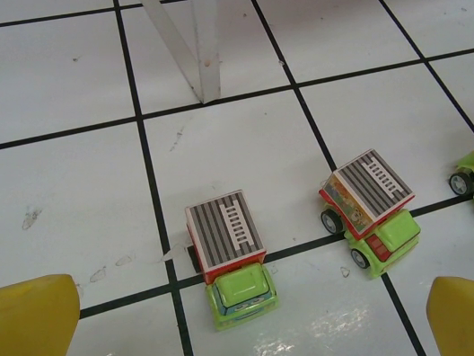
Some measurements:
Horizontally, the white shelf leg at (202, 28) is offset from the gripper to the left.
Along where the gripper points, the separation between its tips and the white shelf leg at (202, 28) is 4.3 in.
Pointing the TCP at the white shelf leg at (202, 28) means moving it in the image up.
